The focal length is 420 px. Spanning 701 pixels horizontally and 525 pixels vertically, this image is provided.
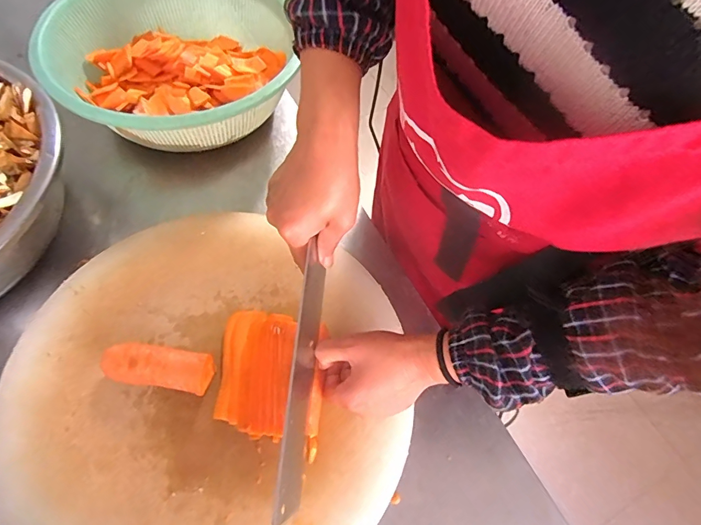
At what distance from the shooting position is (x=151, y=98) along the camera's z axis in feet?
1.871

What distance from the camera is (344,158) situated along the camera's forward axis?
1.080 feet

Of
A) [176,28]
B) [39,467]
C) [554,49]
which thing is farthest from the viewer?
[176,28]

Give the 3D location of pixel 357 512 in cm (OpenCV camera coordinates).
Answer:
(0.7, 23.3, 39.2)

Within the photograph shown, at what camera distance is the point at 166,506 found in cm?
38.2

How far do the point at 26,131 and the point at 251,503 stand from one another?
45.5 centimetres

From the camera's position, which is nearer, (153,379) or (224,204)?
(153,379)

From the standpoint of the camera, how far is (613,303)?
10.88 inches

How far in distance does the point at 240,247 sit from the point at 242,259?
16mm

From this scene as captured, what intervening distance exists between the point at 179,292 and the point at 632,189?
44.2 centimetres

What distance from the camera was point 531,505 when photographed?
0.428 metres

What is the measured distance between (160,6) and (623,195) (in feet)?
2.440

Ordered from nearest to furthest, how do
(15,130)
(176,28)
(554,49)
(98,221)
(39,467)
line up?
(554,49), (39,467), (15,130), (98,221), (176,28)

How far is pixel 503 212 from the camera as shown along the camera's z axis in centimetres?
23.4

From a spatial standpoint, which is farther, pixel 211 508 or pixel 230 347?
pixel 230 347

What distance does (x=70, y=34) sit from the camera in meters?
0.582

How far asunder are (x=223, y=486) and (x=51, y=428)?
175 millimetres

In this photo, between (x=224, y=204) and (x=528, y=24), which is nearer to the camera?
(x=528, y=24)

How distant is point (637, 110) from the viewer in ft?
0.499

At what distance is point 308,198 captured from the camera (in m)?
0.333

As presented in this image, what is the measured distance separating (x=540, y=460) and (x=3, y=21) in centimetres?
159.4

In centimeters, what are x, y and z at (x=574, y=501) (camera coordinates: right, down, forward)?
(60.8, 65.0, 114.1)

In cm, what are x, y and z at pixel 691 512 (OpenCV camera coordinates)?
(94.2, 69.2, 116.1)
